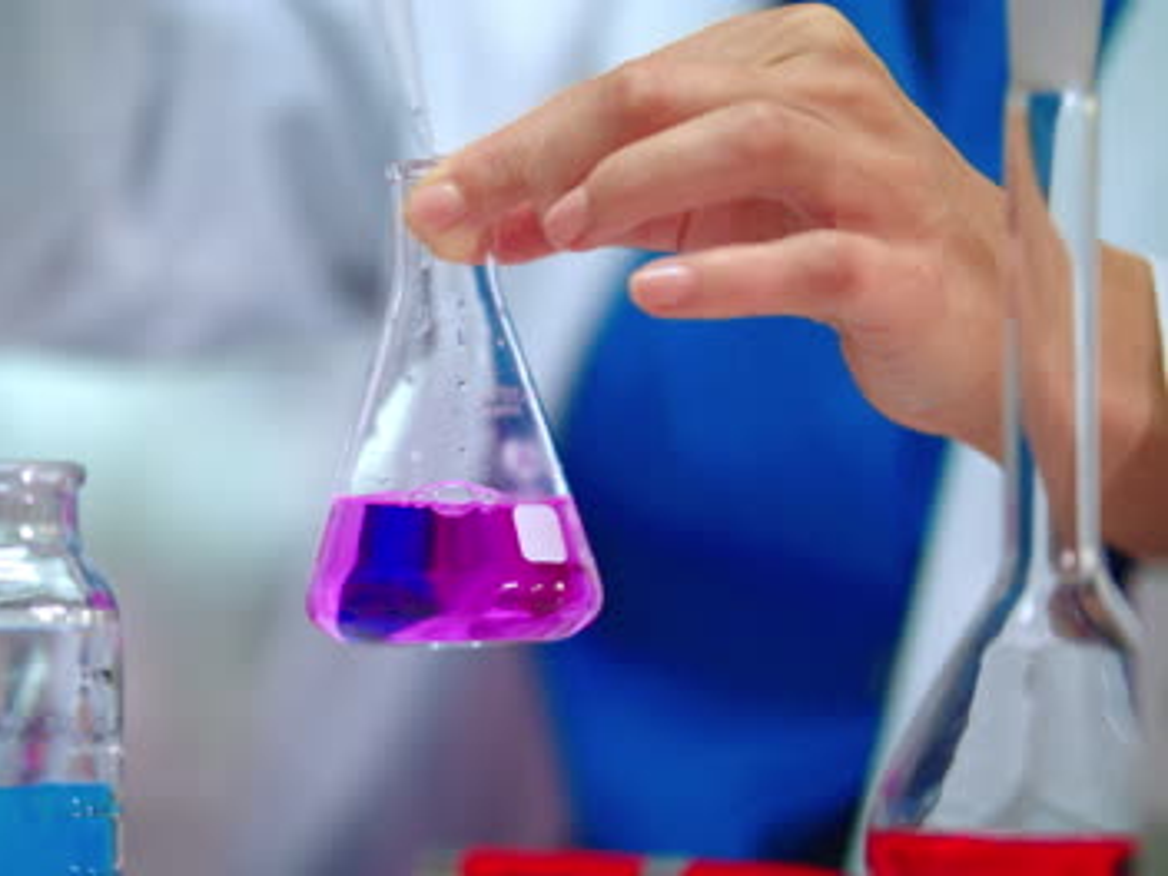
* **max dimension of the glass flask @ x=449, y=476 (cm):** 10
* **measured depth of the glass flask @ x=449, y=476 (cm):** 58
